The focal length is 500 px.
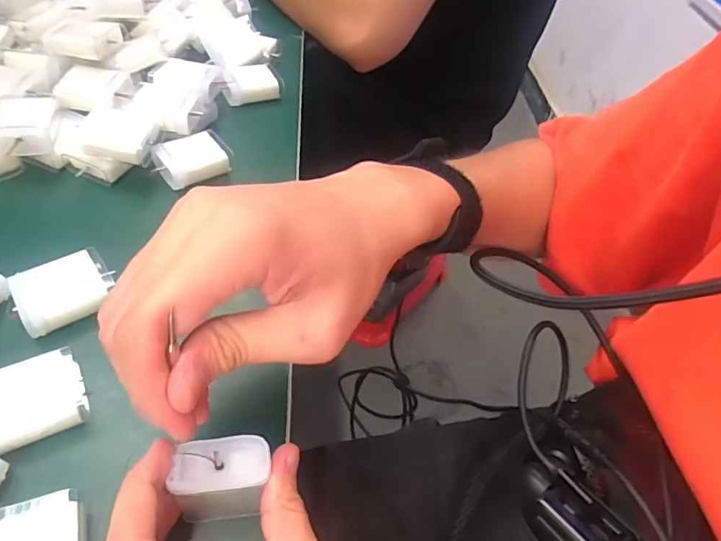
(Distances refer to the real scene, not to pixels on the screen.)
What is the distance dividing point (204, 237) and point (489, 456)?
349mm

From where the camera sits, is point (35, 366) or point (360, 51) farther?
point (360, 51)

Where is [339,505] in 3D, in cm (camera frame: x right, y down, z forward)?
(-1.8, 19.8, 41.8)

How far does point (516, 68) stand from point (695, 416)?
61.2 centimetres

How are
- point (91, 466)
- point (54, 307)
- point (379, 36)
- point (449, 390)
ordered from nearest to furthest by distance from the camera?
point (91, 466)
point (54, 307)
point (379, 36)
point (449, 390)

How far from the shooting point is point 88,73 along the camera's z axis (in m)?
0.384

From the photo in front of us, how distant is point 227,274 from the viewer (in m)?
0.157

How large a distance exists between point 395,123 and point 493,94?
0.149 metres

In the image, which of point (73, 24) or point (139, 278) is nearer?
point (139, 278)

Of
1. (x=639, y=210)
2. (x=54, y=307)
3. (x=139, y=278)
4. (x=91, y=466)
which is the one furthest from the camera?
(x=639, y=210)

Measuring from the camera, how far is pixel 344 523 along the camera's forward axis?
0.412 m

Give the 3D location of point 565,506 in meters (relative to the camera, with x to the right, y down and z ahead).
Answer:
(0.123, 0.143, 0.311)

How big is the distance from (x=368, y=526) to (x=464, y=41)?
1.905 feet

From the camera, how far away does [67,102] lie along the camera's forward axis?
0.372 metres

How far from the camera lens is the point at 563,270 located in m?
0.371

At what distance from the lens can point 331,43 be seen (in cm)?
53.0

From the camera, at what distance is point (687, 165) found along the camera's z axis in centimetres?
27.9

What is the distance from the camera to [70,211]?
0.348m

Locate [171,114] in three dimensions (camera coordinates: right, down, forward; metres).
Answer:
(-0.147, -0.121, 0.375)

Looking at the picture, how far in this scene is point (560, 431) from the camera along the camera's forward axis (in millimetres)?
374

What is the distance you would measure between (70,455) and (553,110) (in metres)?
1.869

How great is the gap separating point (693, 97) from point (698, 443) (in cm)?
17.5

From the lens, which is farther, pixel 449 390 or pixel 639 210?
pixel 449 390
